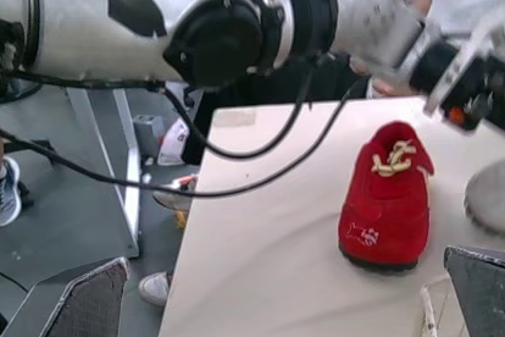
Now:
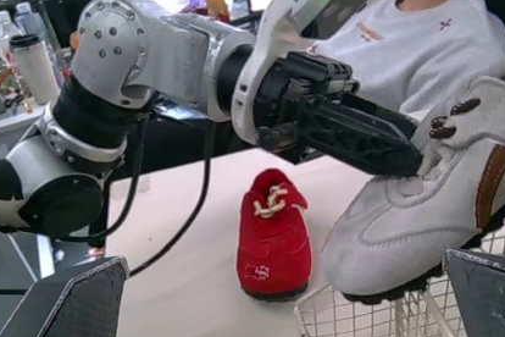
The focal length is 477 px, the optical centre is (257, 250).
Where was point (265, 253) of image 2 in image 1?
[376, 215]
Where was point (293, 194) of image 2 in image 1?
[420, 155]
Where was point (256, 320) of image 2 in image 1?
[351, 289]
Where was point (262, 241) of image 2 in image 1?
[376, 201]
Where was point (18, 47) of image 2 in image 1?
out of view
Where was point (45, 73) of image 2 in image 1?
out of view
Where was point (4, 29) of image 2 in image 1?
out of view
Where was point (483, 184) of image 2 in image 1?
out of view
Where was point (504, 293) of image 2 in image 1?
on the gripper
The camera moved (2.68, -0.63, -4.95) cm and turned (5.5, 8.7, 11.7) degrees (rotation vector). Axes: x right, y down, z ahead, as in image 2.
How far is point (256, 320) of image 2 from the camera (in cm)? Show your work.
Match in image 1: (351, 289)
Lens distortion: small
Corrected for the turn = (351, 289) rotated by (-5.5, -8.7, -11.7) degrees = (289, 322)
Parallax in x = 289 − 256 = 33 px
Pixels from centre = 289 − 257 = 32 px
Depth = (focal length × move right − pixels from centre × move ahead) / parallax = (477 × 2.68 − 32 × (-4.95)) / 33 = (1278.36 − (-158.4)) / 33 = 1436.76 / 33 = 43.5 cm
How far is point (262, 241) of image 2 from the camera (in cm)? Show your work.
Match in image 1: (376, 201)
Lens distortion: small
Corrected for the turn = (376, 201) rotated by (-5.5, -8.7, -11.7) degrees = (294, 232)
Parallax in x = 294 − 262 = 32 px
Pixels from centre = 294 − 257 = 37 px
Depth = (focal length × move right − pixels from centre × move ahead) / parallax = (477 × 2.68 − 37 × (-4.95)) / 32 = (1278.36 − (-183.15)) / 32 = 1461.51 / 32 = 45.7 cm
